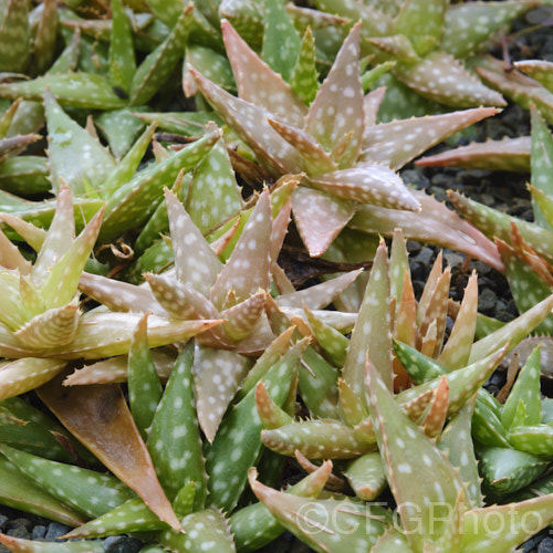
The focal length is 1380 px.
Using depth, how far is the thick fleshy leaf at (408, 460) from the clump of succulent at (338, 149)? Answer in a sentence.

The real-world distance between the thick fleshy leaf at (408, 460) and the clump of succulent at (338, 149) is approximately 21.1 centimetres.

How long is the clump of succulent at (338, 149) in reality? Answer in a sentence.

The true length of the clump of succulent at (338, 149), not its pixel size, is 19.2 centimetres.

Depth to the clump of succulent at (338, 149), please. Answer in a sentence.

The distance from the camera to the clump of succulent at (338, 149) is 73.3 centimetres.

